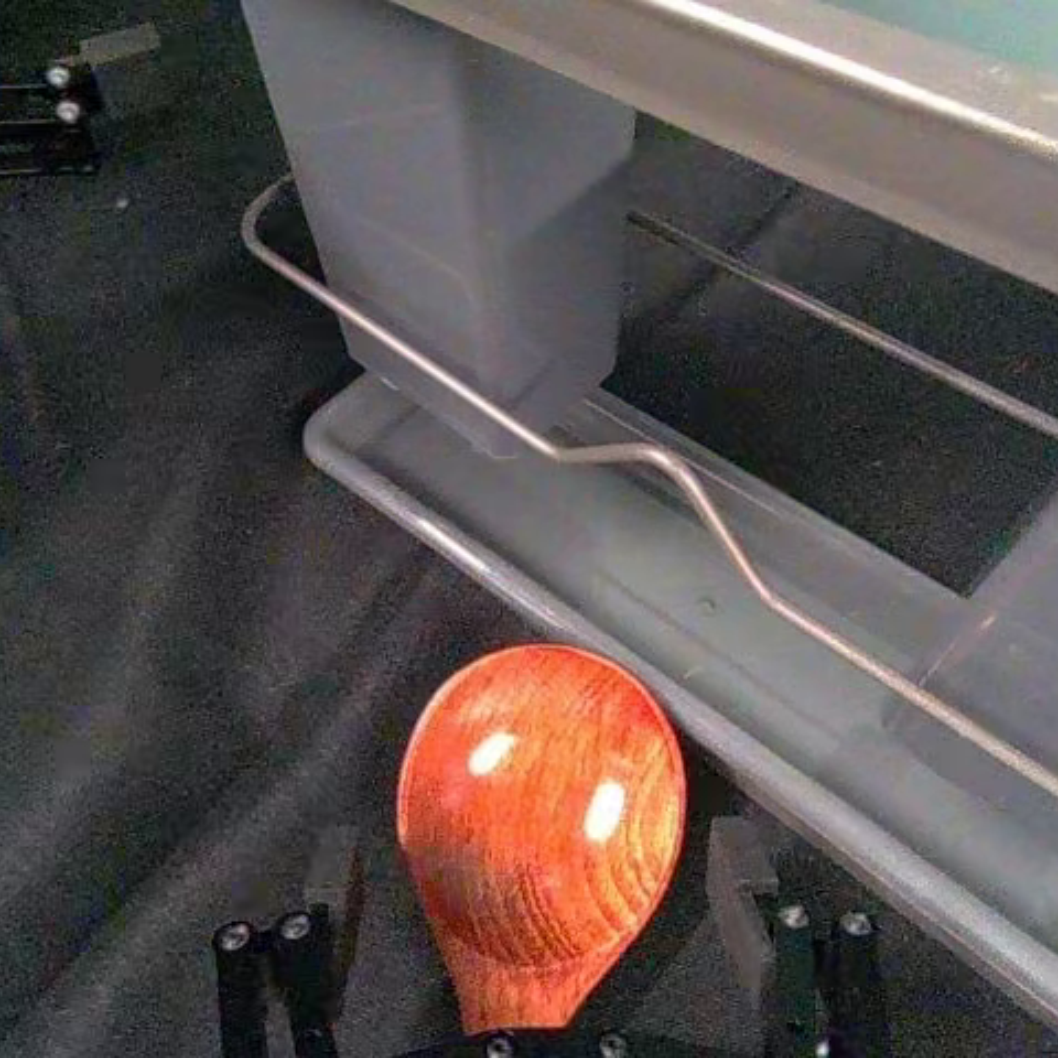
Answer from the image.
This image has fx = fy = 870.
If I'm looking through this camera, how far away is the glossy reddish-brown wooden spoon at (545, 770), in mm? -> 186 millimeters
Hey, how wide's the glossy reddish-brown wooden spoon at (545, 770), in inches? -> 2.3 inches
